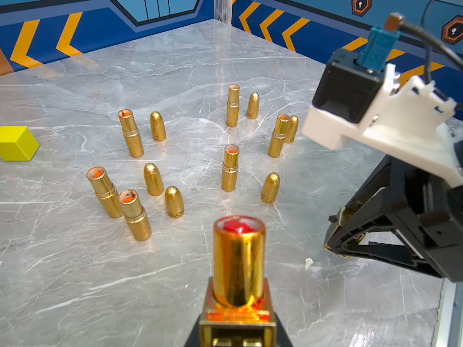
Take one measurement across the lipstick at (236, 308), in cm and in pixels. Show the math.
Actual size ~ 2.2 cm
Endpoints: (203, 308), (272, 308)
Apparent size = 272 - 203 = 69 px
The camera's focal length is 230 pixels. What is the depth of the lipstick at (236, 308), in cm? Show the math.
Depth = focal length * actual size / apparent size = 230 * 2.2 / 69 = 7.3 cm
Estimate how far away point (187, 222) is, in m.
0.260
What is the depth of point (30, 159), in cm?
29.3
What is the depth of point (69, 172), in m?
0.286
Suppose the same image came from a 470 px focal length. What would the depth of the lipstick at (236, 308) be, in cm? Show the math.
Depth = focal length * actual size / apparent size = 470 * 2.2 / 69 = 15.0 cm
